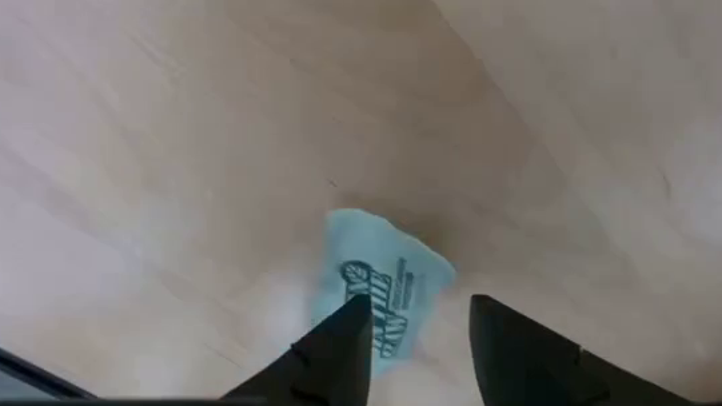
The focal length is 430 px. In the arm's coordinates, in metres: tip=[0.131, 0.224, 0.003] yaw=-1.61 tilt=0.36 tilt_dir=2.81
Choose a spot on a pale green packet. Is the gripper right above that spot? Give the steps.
Pale green packet: at (382, 295)
Where the gripper would land: (421, 265)
Gap right in the image: about -0.010 m
Gap up in the image: about -0.013 m
Image right, in the arm's axes = (cos(yaw), sin(yaw)) = (cos(-1.61), sin(-1.61)) = (-0.039, -0.999)
Image up, in the arm's axes = (-sin(yaw), cos(yaw)) = (0.999, -0.039)
Move = gap right * image right + gap up * image up = -0.010 * (-0.039, -0.999) + (-0.013) * (0.999, -0.039) = (-0.013, 0.010) m
New position = tip + move = (0.131, 0.224) + (-0.013, 0.010) = (0.118, 0.234) m
Distance to move = sqrt((-0.013)^2 + 0.010^2) = 0.016 m
Lined up (within 0.02 m)? 0.016 < 0.02, so yes
